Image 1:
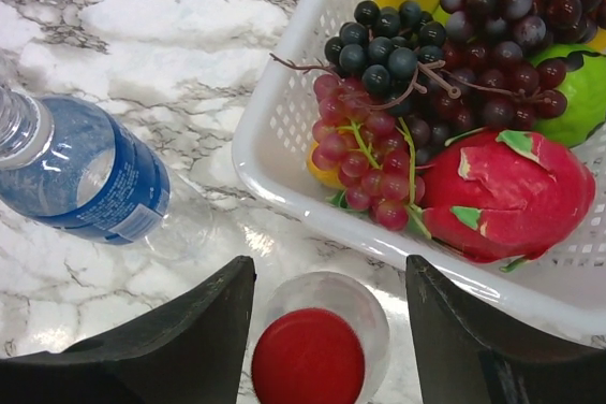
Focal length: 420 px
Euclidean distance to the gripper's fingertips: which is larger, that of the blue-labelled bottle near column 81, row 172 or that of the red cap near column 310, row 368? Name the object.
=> The blue-labelled bottle.
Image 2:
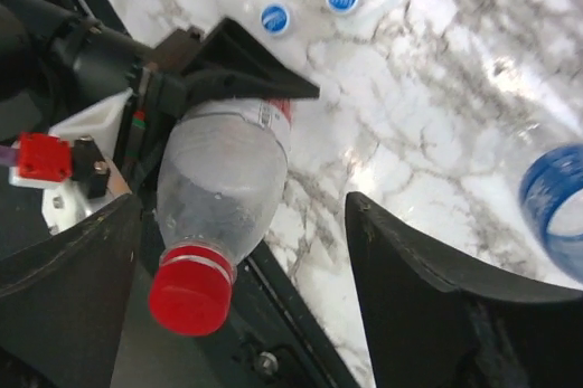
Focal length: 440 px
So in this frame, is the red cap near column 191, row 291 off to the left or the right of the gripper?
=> Left.
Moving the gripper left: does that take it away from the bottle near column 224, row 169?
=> No.
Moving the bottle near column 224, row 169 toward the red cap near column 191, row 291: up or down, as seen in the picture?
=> Down.
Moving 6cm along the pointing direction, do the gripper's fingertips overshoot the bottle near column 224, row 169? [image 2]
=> Yes.
